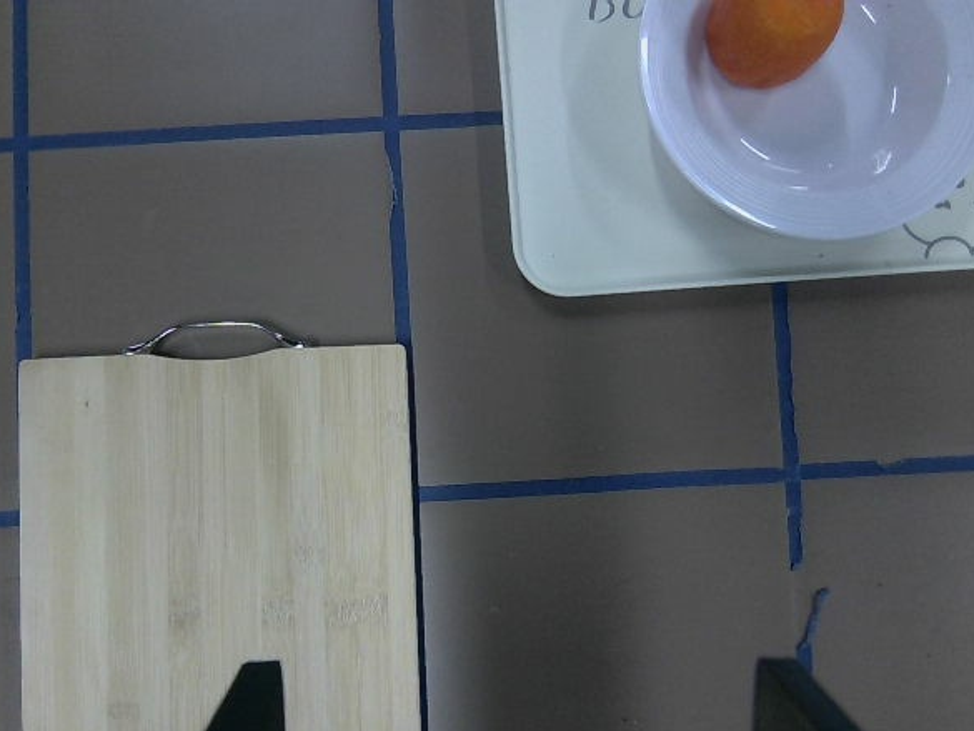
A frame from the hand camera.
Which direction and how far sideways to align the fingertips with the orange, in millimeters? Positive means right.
+167
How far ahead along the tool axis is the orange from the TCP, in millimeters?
305
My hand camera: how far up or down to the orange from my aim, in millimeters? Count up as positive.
+231
